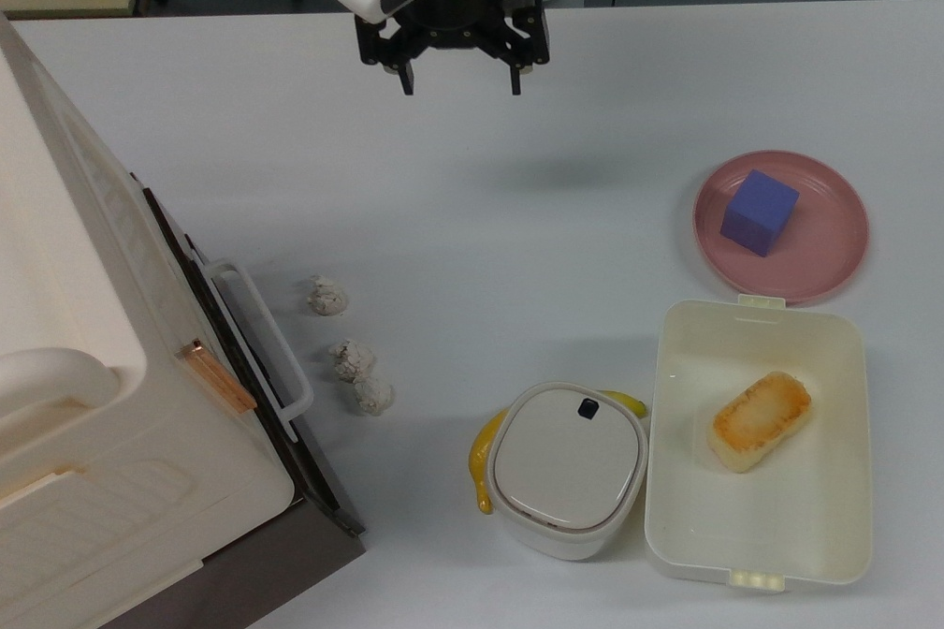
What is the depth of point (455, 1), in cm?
58.8
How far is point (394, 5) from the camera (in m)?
0.55
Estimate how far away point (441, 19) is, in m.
0.60
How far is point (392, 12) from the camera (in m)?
0.64
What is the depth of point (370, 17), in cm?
53.8
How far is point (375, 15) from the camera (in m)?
0.54
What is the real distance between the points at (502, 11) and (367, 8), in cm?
14.1
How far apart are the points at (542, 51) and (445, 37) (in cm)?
7.7
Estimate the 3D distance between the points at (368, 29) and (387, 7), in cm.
11.4
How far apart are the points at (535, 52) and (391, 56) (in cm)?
11.8
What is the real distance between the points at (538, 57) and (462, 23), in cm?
8.8
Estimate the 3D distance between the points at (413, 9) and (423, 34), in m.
0.04
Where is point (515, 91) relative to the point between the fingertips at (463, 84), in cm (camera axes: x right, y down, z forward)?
4.6, 0.8, -0.8
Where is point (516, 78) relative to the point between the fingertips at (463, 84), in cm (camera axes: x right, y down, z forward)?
4.9, 0.1, -2.5
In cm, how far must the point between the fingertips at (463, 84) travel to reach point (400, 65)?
6.4
